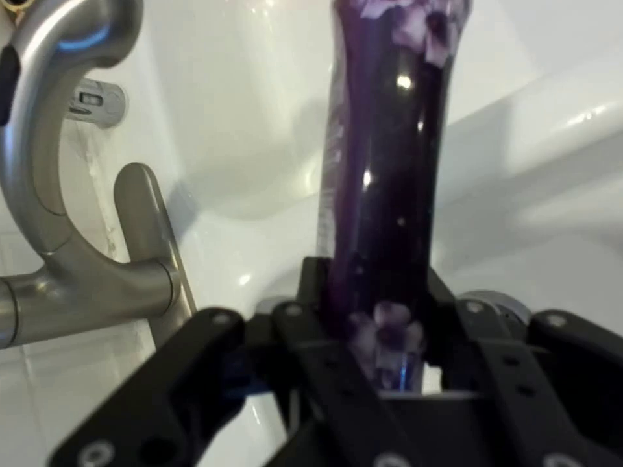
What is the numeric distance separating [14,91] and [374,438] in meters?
0.251

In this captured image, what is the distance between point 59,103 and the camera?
254mm

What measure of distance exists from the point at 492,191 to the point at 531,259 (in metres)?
0.157

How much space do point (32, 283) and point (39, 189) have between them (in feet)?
0.320

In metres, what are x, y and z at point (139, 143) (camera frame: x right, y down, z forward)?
(-0.183, -0.096, 0.493)

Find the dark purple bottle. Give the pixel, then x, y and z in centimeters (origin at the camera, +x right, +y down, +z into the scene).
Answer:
(393, 143), at (2.3, -2.6, 13.7)

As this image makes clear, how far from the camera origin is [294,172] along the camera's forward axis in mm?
615

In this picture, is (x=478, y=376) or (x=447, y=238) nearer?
(x=478, y=376)

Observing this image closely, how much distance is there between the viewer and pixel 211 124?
525 millimetres

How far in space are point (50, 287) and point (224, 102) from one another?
0.300 m

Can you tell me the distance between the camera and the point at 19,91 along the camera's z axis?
235mm

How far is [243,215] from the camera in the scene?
49.8cm

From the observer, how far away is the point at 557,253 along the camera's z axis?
1.573ft

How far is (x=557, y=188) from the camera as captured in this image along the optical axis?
432 millimetres

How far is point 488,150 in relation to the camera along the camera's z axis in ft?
1.107

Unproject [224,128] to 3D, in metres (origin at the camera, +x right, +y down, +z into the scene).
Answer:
(-0.100, -0.120, 0.538)

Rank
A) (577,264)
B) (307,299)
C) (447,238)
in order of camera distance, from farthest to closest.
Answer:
(447,238)
(577,264)
(307,299)

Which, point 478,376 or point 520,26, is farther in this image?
point 520,26
